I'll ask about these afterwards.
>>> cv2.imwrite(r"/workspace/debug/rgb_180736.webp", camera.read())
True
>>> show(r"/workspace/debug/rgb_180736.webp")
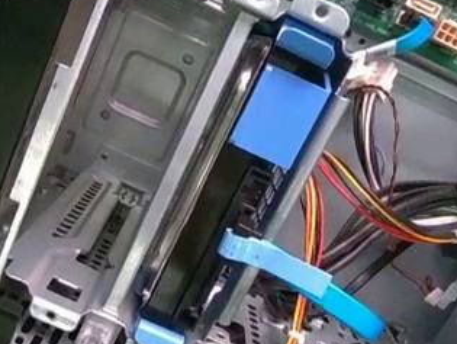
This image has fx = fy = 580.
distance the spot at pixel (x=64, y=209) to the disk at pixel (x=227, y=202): 10.8 centimeters
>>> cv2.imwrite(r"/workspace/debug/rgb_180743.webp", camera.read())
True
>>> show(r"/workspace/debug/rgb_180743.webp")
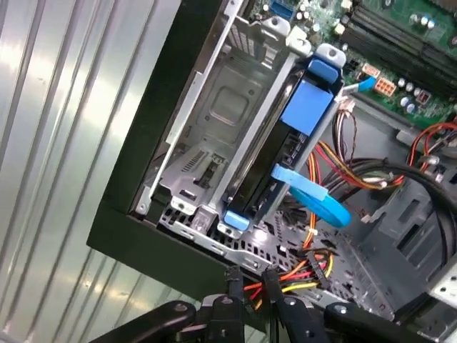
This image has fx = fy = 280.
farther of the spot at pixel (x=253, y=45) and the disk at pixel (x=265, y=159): The spot at pixel (x=253, y=45)
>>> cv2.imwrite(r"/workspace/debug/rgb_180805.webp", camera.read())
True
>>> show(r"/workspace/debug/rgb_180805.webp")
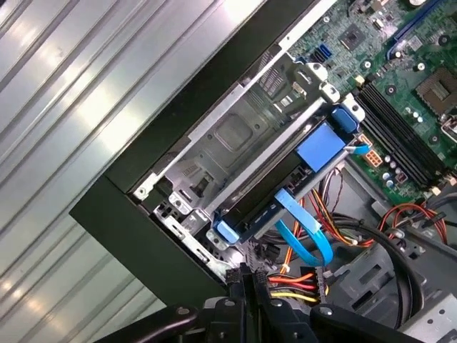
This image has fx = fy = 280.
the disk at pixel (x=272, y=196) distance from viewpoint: 19.3 centimeters
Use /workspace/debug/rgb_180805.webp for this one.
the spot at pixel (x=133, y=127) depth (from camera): 34.4 centimeters
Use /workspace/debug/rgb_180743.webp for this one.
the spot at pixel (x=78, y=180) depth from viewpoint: 36.7 centimeters
